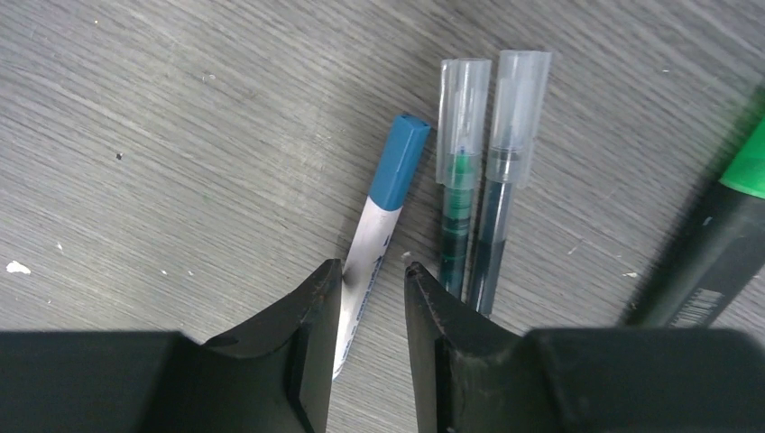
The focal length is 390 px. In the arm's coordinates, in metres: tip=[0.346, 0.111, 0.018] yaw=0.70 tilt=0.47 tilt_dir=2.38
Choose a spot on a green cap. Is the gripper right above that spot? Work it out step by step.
Green cap: at (741, 179)
Where the gripper would land: (369, 268)
Offset right in the image ≈ 0.116 m
Offset up in the image ≈ 0.040 m
Image right, in the arm's axes = (cos(yaw), sin(yaw)) = (cos(0.70), sin(0.70)) = (0.765, 0.644)
Image up, in the arm's axes = (-sin(yaw), cos(yaw)) = (-0.644, 0.765)
Move = offset right · image right + offset up · image up = 0.116 · (0.765, 0.644) + 0.040 · (-0.644, 0.765) = (0.063, 0.105) m
New position = tip + move = (0.346, 0.111) + (0.063, 0.105) = (0.409, 0.216) m
Length of the move = √(0.063² + 0.105²) = 0.122 m
Lined up (within 0.02 m)? 0.122 ≥ 0.02, so no
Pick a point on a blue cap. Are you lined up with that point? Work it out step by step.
Blue cap: at (410, 130)
Where the gripper would land: (369, 268)
Offset right in the image ≈ 0.013 m
Offset up in the image ≈ 0.053 m
Image right, in the arm's axes = (cos(yaw), sin(yaw)) = (cos(0.70), sin(0.70)) = (0.765, 0.644)
Image up, in the arm's axes = (-sin(yaw), cos(yaw)) = (-0.644, 0.765)
Move = offset right · image right + offset up · image up = 0.013 · (0.765, 0.644) + 0.053 · (-0.644, 0.765) = (-0.024, 0.049) m
New position = tip + move = (0.346, 0.111) + (-0.024, 0.049) = (0.322, 0.160) m
Length of the move = √((-0.024)² + 0.049²) = 0.055 m
Lined up (within 0.02 m)? 0.055 ≥ 0.02, so no
